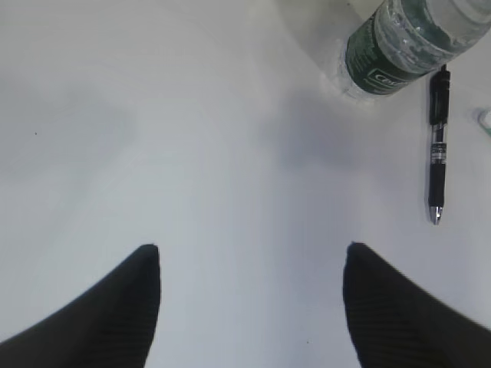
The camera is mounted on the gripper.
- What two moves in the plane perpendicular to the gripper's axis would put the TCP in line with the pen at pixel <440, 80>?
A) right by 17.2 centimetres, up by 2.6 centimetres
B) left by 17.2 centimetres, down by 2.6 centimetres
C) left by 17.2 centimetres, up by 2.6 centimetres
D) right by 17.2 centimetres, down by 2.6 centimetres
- A
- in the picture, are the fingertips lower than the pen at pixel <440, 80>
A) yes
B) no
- A
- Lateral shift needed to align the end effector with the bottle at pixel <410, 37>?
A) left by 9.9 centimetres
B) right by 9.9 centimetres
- B
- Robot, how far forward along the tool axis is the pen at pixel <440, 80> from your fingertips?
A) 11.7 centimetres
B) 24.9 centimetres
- B
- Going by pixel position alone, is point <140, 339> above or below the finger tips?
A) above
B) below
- B
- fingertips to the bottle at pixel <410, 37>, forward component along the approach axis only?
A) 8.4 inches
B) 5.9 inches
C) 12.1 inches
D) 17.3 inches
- B
